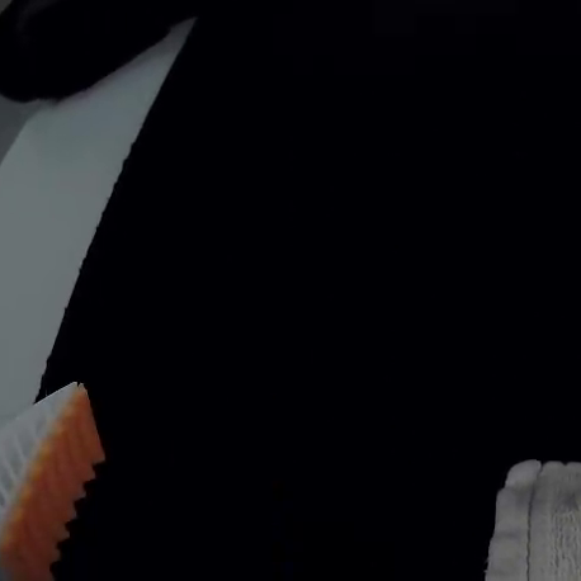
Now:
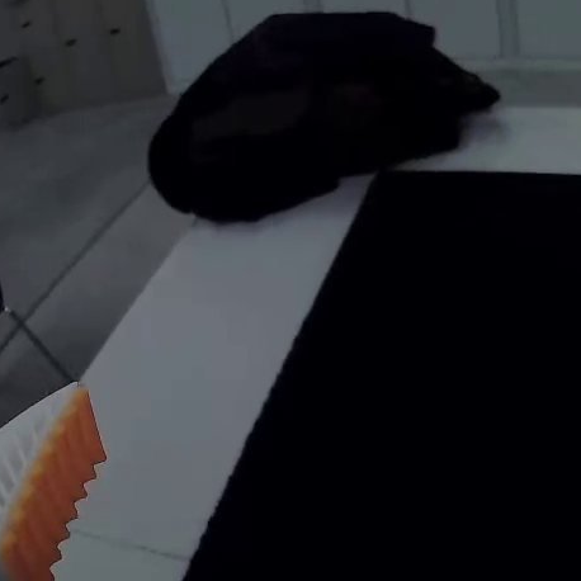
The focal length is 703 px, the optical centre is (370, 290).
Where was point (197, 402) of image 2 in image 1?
[38, 256]
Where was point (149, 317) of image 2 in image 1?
out of view
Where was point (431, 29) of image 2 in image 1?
out of view
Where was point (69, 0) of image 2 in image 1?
out of view
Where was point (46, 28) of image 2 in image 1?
out of view
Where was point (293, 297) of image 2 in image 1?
[126, 133]
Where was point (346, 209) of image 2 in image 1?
[176, 48]
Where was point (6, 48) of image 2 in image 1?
out of view
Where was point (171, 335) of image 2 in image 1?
[15, 207]
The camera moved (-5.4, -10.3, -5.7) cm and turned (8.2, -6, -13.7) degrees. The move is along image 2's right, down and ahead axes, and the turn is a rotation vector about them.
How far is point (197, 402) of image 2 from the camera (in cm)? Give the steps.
Match in image 1: (38, 256)
Lens distortion: too large to triangulate
Depth ≈ 56.6 cm
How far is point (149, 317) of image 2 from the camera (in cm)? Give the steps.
Match in image 1: out of view, so can't triangulate
Depth ≈ 67.7 cm
